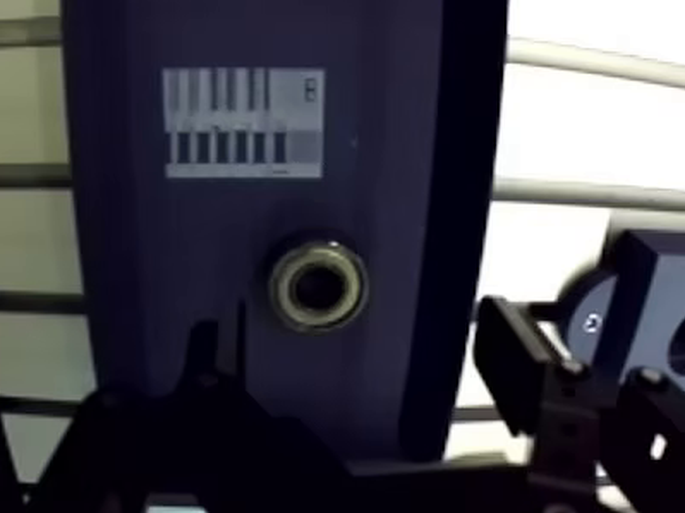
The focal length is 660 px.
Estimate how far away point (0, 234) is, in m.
0.226
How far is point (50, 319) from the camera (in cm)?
24.1
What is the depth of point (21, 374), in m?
0.251
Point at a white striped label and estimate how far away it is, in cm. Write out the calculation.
Pixel: (242, 112)
Endpoints: (165, 122), (323, 122)
Size in pixels = 323 - 165 = 158 px
True size ~ 5.0 cm
Distance from the camera = focal length * true size / size in pixels = 660 * 5.0 / 158 = 20.9 cm
